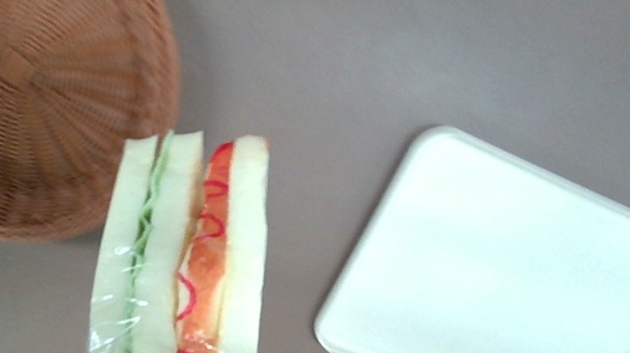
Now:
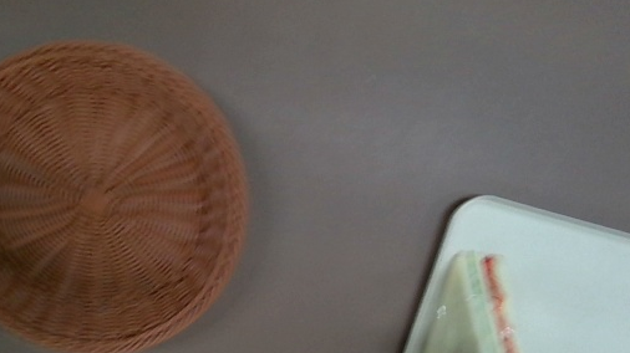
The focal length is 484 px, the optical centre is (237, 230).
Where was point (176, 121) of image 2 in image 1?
out of view
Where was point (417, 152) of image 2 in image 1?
[384, 67]
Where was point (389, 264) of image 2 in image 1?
[332, 189]
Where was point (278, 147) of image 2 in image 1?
[227, 37]
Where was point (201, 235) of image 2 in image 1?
[126, 126]
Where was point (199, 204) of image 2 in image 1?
[128, 90]
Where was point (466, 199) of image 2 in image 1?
[429, 130]
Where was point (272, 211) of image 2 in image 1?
[211, 111]
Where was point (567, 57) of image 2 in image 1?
out of view
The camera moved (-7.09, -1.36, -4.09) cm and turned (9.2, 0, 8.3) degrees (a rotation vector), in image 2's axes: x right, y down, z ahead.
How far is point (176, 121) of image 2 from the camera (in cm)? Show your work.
In image 1: out of view, so can't triangulate
Depth by eye ~ 46.7 cm
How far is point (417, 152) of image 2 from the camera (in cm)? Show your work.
In image 1: (384, 67)
Lens distortion: small
With the camera's turn undone = (384, 67) rotated by (-9.2, 0, -8.3) degrees = (359, 131)
Disparity in x = 359 - 417 = -58 px
Pixels from centre = 359 - 237 = 122 px
Depth = (focal length * move right - pixels from centre * move ahead) / disparity = (484 * (-7.09) - 122 * (-4.09)) / (-58) = (-3431.56 - (-498.98)) / (-58) = -2932.58 / (-58) = 50.6 cm
